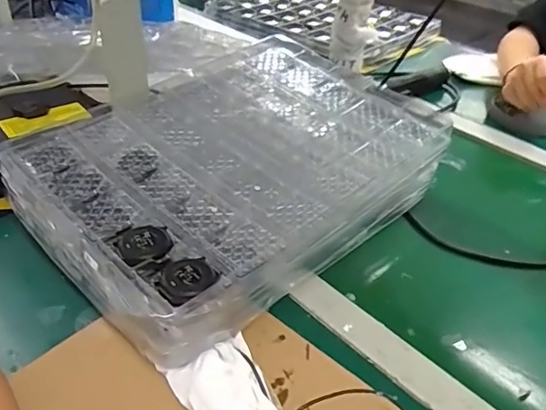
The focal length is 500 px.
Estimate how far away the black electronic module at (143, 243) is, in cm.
44.8
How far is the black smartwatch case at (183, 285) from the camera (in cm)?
41.8
